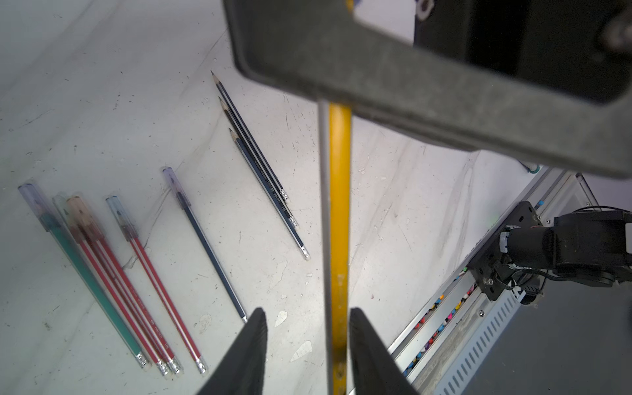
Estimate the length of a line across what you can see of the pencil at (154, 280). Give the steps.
True size ≈ 20.1 cm
Opposite edges: (110, 196), (203, 373)
Size in the image = √((203 − 110)² + (373 − 196)²) = 200 px
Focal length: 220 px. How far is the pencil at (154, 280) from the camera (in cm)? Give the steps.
Depth = focal length × true size ÷ size in the image = 220 × 20.1 ÷ 200 = 22.1 cm
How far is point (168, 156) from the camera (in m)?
0.258
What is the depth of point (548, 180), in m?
0.480
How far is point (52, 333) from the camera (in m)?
0.206
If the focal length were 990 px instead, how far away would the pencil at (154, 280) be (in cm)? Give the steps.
Depth = focal length × true size ÷ size in the image = 990 × 20.1 ÷ 200 = 99.5 cm
